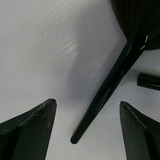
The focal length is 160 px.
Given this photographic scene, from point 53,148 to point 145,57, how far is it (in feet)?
0.569

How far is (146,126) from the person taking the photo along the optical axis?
3.23 inches

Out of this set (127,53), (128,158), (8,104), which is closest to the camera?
(128,158)

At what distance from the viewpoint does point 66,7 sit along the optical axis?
0.147m

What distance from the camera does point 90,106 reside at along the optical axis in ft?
0.582

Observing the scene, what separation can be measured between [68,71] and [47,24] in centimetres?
5.0

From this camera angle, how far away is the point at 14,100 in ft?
0.673

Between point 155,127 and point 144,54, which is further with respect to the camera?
point 144,54

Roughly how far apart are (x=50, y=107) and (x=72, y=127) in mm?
77

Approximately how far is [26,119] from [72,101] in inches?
3.65

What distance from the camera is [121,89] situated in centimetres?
16.7

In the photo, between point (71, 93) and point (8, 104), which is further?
point (8, 104)

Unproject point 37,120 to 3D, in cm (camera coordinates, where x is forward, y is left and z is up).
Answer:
(10.8, 2.8, -2.7)

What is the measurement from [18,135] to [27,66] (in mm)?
111

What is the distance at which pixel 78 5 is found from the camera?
0.144 m

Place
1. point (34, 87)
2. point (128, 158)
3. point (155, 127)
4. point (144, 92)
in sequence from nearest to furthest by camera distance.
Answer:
point (155, 127)
point (128, 158)
point (144, 92)
point (34, 87)

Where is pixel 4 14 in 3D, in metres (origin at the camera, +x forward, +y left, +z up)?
(0.162, 0.072, 0.063)

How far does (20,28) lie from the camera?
0.164m

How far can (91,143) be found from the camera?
208mm

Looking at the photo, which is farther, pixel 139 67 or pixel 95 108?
pixel 95 108

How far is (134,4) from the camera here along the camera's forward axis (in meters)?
0.130

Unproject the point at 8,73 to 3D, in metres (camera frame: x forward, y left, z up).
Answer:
(0.190, 0.080, 0.007)

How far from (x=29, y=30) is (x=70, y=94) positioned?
7.8 centimetres
